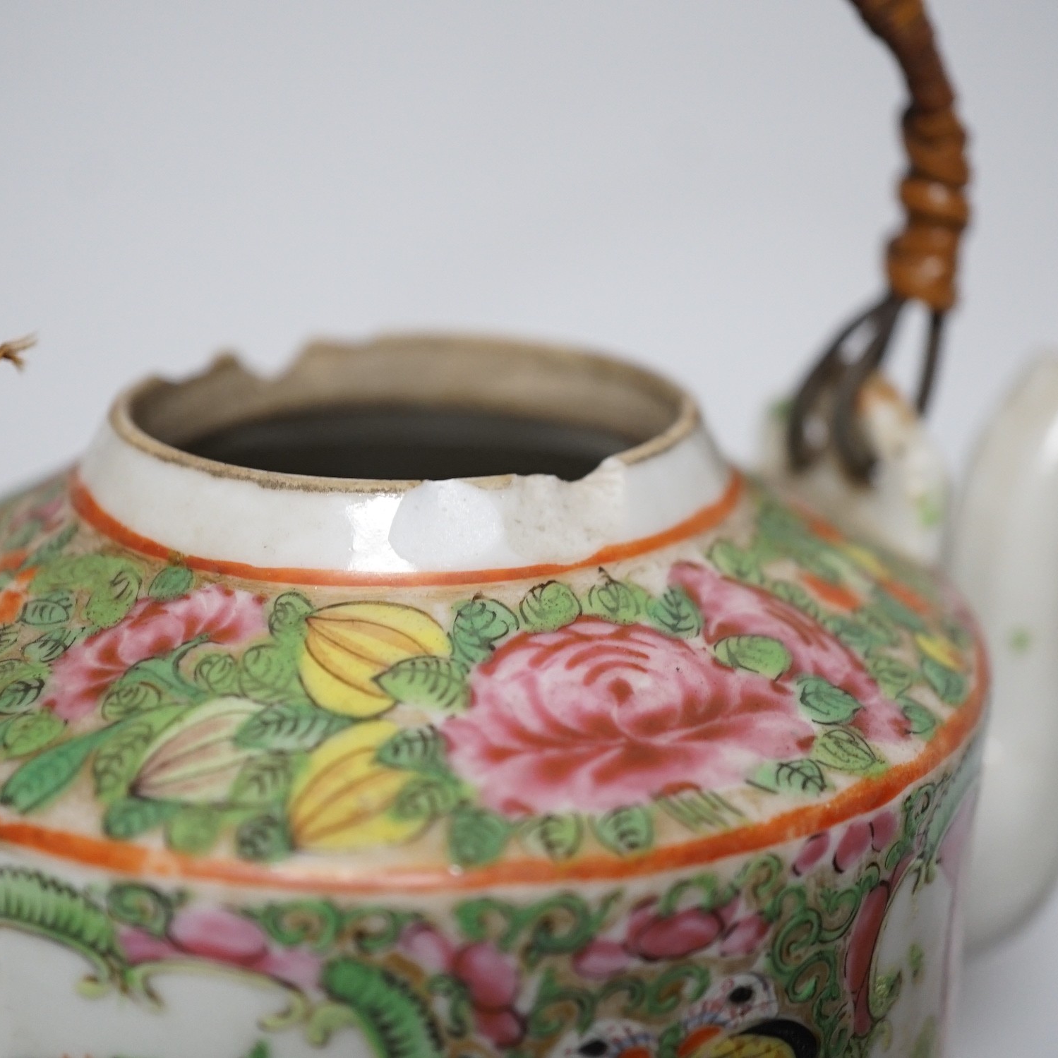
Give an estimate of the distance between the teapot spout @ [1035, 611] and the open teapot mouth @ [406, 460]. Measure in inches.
2.7 inches

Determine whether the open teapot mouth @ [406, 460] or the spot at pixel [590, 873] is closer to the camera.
the spot at pixel [590, 873]

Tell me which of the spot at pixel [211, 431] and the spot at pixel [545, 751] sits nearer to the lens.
the spot at pixel [545, 751]

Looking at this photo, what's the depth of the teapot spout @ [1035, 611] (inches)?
10.5 inches

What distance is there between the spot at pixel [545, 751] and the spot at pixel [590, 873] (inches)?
0.5 inches

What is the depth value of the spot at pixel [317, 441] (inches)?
10.4 inches

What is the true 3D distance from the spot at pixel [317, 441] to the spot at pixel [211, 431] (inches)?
0.5 inches

